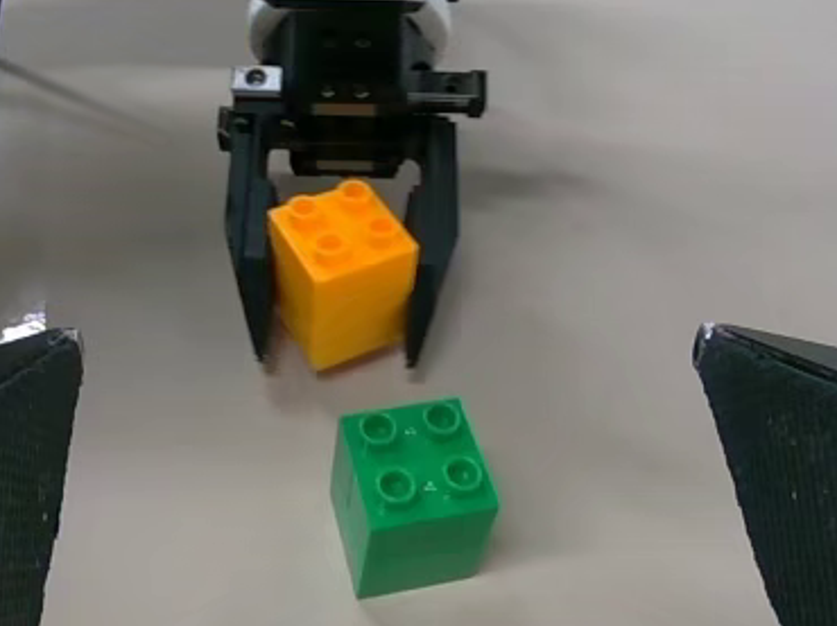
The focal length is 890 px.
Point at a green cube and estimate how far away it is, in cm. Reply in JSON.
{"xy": [415, 496], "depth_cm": 19.6}
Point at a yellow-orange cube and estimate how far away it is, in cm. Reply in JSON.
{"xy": [344, 254], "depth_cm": 24.2}
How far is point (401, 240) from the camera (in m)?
0.249
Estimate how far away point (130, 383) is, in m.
0.260
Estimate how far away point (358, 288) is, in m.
0.246
